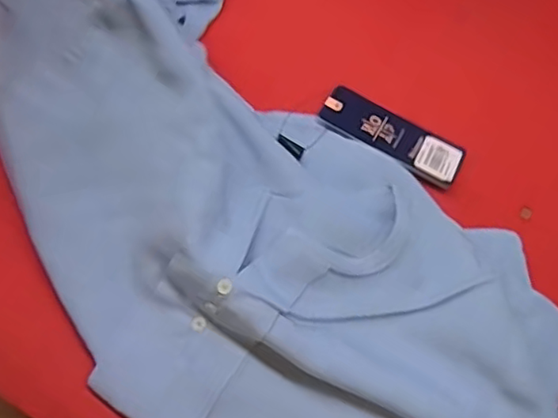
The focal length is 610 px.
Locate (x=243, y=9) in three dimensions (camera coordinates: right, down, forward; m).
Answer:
(-0.032, -0.178, 0.544)

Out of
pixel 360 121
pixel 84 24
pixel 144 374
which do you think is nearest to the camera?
pixel 84 24

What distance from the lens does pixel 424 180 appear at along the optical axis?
0.493 meters

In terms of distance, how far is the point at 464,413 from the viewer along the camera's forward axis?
43.0 centimetres

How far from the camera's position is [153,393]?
44.0 cm

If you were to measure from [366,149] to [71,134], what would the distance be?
0.227 m

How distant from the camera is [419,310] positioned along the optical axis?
44.8 cm

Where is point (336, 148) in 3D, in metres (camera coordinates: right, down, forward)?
(0.046, -0.048, 0.491)

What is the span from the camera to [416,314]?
1.467 feet

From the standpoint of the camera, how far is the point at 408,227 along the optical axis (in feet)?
1.522

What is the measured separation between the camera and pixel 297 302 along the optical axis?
17.41 inches

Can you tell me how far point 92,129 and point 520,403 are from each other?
357 mm

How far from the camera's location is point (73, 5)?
0.395m

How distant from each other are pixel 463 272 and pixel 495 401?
0.092 m

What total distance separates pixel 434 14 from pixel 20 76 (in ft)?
1.184

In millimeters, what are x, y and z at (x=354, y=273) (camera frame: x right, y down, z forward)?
(55, 47, 447)

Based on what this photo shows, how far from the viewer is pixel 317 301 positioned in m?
0.444

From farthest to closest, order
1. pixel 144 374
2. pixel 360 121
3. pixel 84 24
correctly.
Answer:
pixel 360 121 > pixel 144 374 > pixel 84 24

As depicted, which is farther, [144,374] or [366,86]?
[366,86]

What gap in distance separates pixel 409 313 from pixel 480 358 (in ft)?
0.189

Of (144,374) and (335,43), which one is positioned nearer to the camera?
(144,374)

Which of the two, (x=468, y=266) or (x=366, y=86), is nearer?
(x=468, y=266)

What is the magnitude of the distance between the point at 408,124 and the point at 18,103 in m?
0.304
